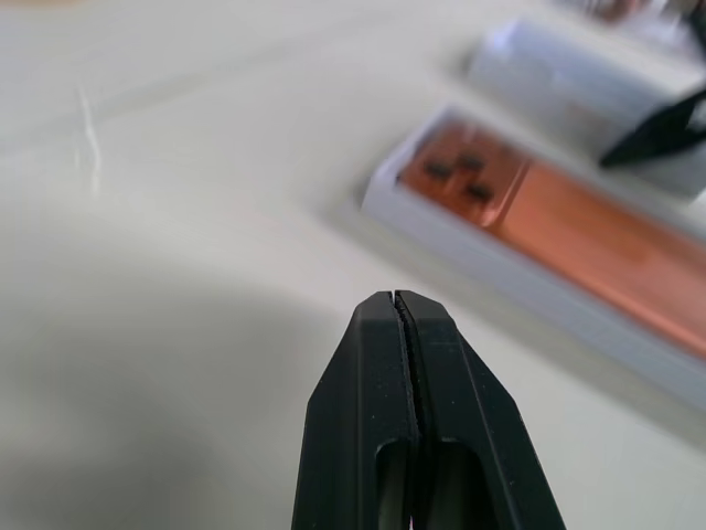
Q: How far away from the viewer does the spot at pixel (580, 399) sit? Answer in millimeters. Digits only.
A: 147
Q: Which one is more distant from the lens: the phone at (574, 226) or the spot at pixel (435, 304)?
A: phone at (574, 226)
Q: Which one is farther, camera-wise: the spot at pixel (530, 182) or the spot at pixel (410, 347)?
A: spot at pixel (530, 182)
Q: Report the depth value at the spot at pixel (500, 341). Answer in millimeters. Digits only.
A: 154
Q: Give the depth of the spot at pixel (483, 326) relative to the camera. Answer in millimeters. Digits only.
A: 157
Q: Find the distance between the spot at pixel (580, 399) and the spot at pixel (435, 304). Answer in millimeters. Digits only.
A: 96
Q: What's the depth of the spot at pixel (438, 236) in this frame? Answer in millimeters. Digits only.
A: 173
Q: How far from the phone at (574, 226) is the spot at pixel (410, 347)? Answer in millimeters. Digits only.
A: 143
